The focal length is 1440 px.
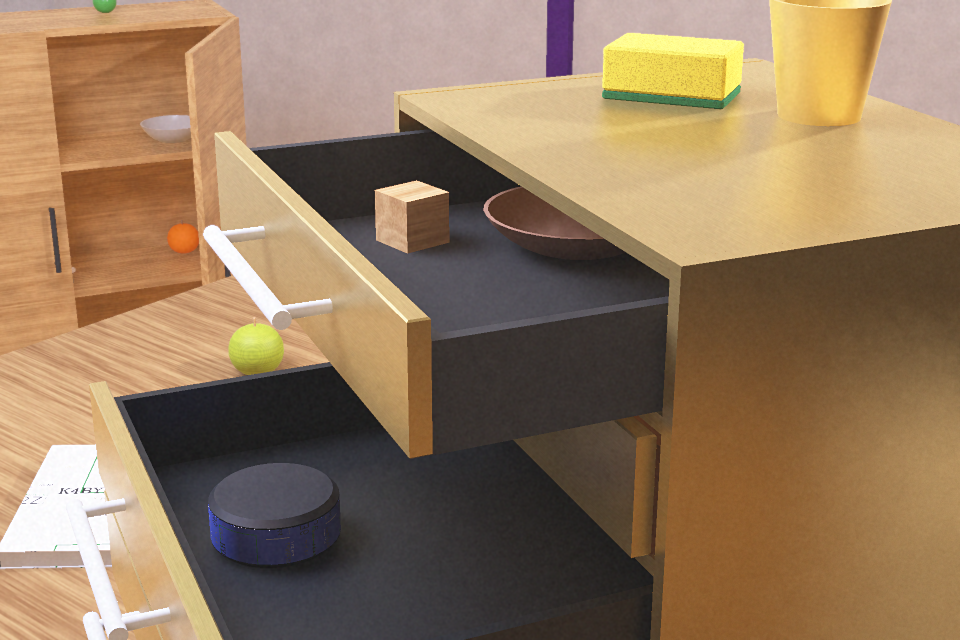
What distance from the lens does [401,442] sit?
0.698 meters

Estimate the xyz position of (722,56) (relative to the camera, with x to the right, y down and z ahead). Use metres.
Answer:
(0.166, -0.180, 0.982)

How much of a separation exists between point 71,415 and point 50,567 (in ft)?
1.029

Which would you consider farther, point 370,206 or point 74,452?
point 74,452

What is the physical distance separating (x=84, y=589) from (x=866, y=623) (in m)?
0.686

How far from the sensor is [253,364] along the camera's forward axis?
161.0 cm

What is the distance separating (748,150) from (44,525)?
74.4 centimetres

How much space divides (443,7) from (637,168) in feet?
10.887

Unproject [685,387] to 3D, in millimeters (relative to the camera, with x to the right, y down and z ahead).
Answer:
(103, 34, 722)

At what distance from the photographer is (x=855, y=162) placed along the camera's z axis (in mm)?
870

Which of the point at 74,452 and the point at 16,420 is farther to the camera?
the point at 16,420

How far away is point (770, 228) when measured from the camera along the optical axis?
752 millimetres

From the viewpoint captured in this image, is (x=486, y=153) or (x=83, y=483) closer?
(x=486, y=153)

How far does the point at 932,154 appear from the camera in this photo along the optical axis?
2.910ft

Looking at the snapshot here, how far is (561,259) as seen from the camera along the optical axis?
952 millimetres

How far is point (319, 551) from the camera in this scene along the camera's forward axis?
0.922 m

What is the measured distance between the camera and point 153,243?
3.284m
